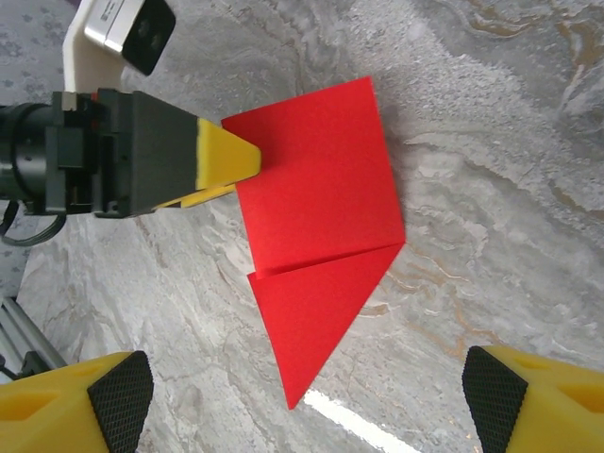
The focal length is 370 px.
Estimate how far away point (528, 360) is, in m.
0.079
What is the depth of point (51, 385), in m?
0.072
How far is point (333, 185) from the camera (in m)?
0.215
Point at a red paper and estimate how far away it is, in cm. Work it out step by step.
Location: (322, 208)
Edge pixels: (254, 259), (402, 226)
Size in the image = √((402 − 254)² + (259 − 226)²) = 152 px
Real size ≈ 9.1 cm
Distance = focal length × real size ÷ size in the image = 370 × 9.1 ÷ 152 = 22.2 cm
